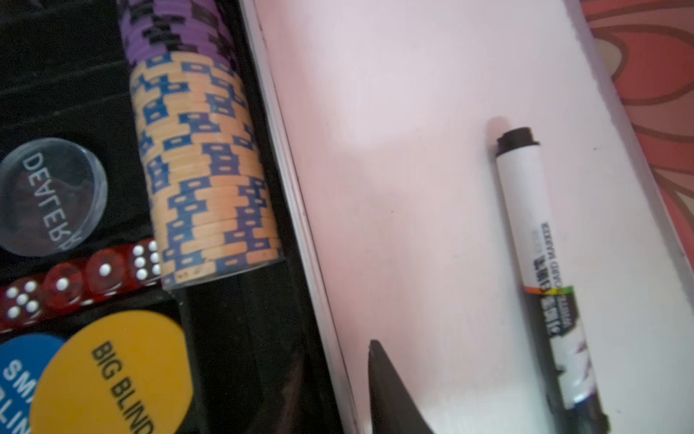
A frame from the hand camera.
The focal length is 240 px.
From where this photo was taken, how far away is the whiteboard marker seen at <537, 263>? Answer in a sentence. The camera's distance to the whiteboard marker seen at <537, 263> comes out to 10.5 centimeters.
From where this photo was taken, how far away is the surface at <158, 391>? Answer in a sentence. The camera's distance to the surface at <158, 391> comes out to 9.5 centimeters.
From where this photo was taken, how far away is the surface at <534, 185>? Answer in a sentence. The camera's distance to the surface at <534, 185> comes out to 10.8 centimeters.
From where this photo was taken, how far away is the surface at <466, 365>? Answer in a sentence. The camera's distance to the surface at <466, 365> comes out to 10.9 centimeters.
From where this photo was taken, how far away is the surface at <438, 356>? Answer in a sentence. The camera's distance to the surface at <438, 356> comes out to 10.9 centimeters.
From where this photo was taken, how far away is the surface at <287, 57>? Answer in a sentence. The camera's distance to the surface at <287, 57> comes out to 12.7 centimeters.
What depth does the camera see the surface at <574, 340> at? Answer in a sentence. By my estimate, the surface at <574, 340> is 10.0 centimeters from the camera.
